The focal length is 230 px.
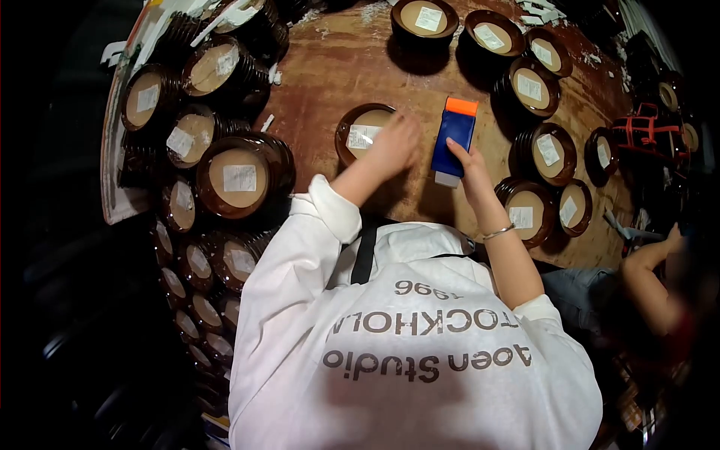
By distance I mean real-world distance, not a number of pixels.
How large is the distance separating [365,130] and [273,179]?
0.205 metres

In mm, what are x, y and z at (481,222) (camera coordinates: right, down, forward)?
(174, -8, 336)

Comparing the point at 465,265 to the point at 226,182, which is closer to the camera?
the point at 465,265

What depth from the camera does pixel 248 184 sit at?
1.250 ft

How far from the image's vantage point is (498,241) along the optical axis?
0.313 meters

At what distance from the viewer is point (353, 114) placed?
0.404 metres

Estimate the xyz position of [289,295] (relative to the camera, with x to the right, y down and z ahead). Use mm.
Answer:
(-82, 68, 213)

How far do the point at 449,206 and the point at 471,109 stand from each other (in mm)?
265

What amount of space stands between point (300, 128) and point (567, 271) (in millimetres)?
921

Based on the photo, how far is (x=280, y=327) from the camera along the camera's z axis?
7.82 inches

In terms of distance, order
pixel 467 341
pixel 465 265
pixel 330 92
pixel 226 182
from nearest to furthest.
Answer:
pixel 467 341 → pixel 465 265 → pixel 226 182 → pixel 330 92

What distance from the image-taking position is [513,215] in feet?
1.491

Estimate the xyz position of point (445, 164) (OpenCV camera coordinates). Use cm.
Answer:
(12.3, -10.3, 35.9)

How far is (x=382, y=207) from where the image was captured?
56.6 cm

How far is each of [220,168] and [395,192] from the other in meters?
0.399

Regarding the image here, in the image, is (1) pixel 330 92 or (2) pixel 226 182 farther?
(1) pixel 330 92

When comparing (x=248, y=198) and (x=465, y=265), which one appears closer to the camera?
(x=465, y=265)

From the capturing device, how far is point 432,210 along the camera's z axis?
22.13 inches

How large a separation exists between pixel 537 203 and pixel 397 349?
466 millimetres

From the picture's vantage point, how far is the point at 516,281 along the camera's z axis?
11.40 inches

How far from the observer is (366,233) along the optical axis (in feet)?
1.625

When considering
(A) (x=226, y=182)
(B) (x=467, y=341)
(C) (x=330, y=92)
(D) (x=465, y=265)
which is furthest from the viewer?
(C) (x=330, y=92)

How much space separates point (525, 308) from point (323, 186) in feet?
1.055
